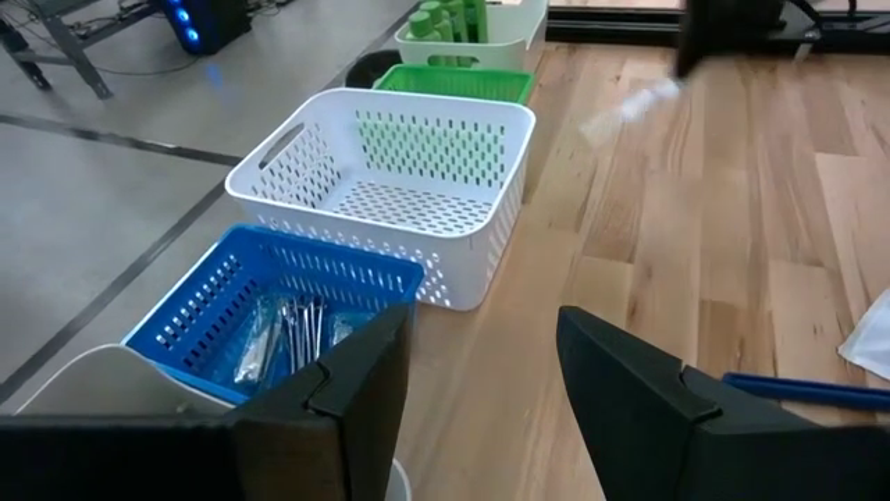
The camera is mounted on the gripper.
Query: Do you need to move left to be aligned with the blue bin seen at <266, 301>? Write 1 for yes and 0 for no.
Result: 1
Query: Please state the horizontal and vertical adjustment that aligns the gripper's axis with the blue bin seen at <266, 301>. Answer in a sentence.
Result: The alignment correction needed for the blue bin seen at <266, 301> in the tool frame is 14.7 centimeters to the left and 9.3 centimeters down.
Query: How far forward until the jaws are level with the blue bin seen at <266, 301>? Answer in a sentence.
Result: The blue bin seen at <266, 301> lies ahead of the gripper tips, along the gripper axis, by 20.8 centimeters.
